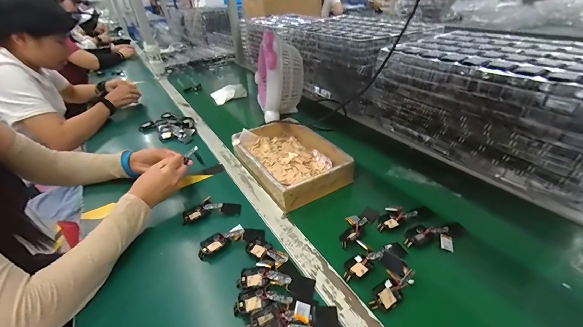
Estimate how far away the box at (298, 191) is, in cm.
64.2
